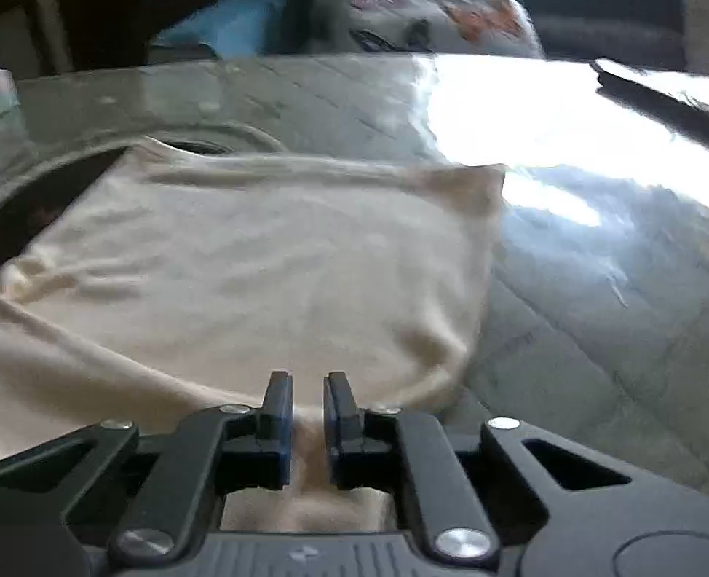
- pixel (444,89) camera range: 47.9 cm
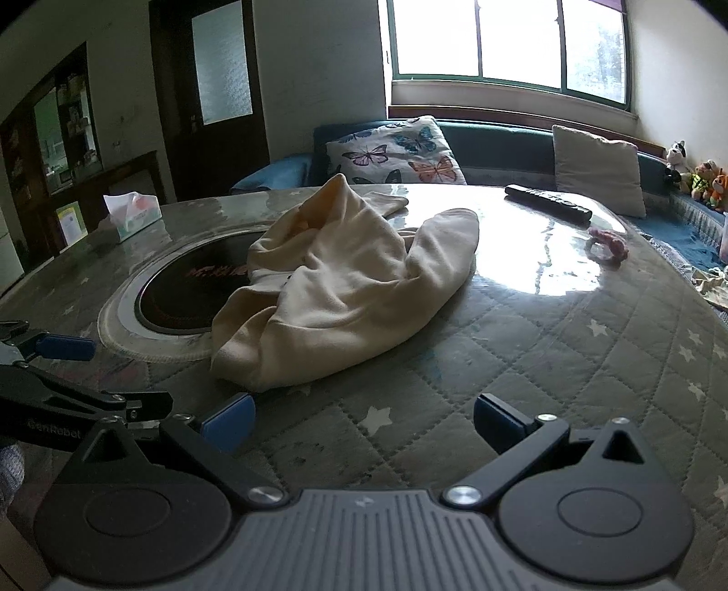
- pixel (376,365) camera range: 23.5 cm
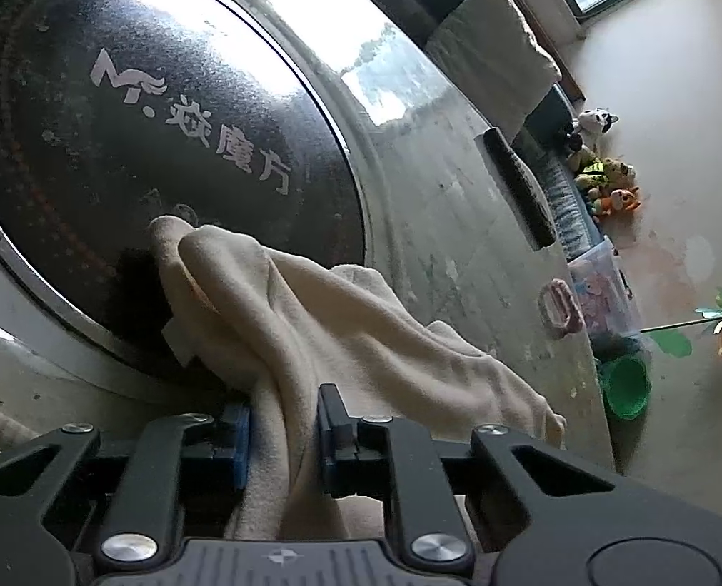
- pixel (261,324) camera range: 15.2 cm
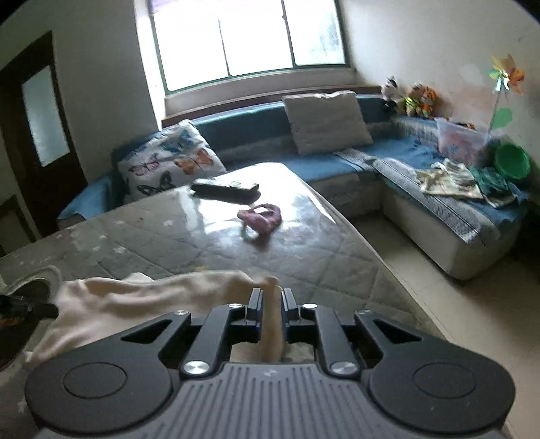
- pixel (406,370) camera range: 5.0 cm
